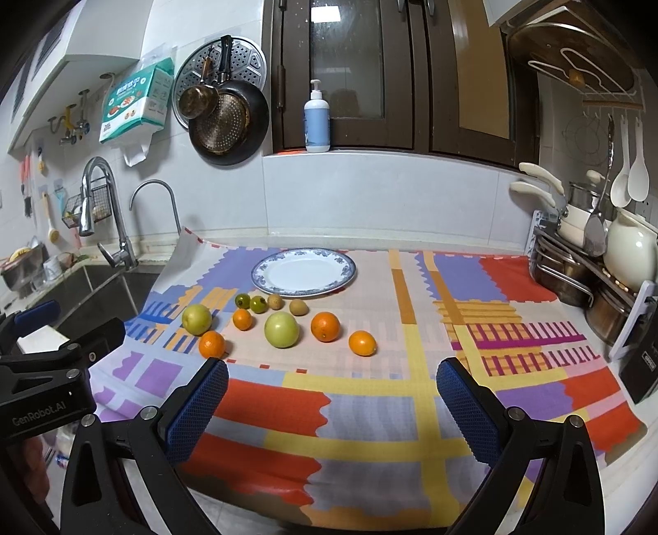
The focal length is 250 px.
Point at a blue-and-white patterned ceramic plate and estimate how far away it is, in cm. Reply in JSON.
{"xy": [293, 272], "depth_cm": 53.9}
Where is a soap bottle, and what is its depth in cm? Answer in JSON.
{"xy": [316, 110], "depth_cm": 47.8}
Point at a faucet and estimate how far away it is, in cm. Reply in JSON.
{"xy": [117, 257], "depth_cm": 56.9}
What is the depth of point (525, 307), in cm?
40.4
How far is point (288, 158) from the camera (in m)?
0.54
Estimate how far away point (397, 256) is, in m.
0.60
